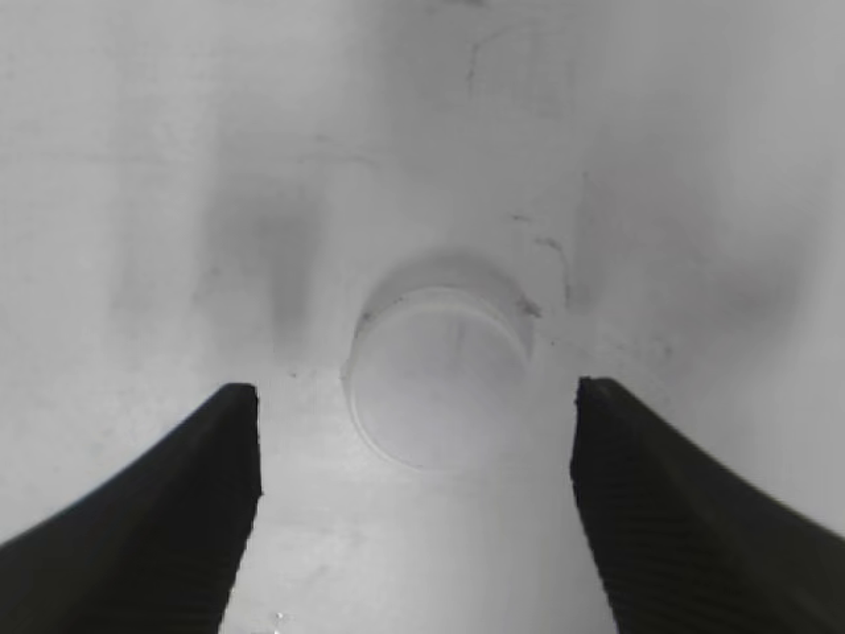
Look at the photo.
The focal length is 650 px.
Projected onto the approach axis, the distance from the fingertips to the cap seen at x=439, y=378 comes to 2.0cm.
